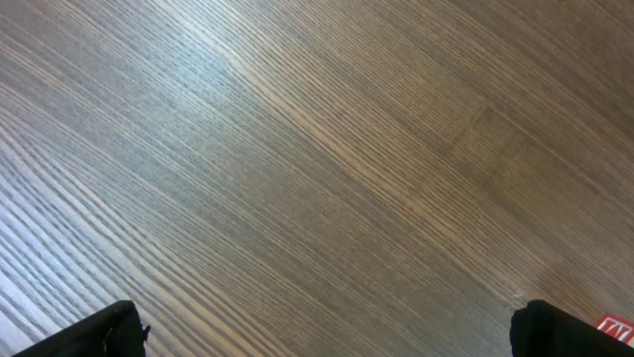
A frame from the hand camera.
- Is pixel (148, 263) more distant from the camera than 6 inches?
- Yep
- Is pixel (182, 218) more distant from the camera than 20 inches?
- Nope
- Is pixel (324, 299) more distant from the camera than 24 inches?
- Nope
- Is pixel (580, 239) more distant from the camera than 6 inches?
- Yep
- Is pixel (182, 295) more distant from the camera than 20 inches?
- Nope
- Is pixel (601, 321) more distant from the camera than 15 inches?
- Nope
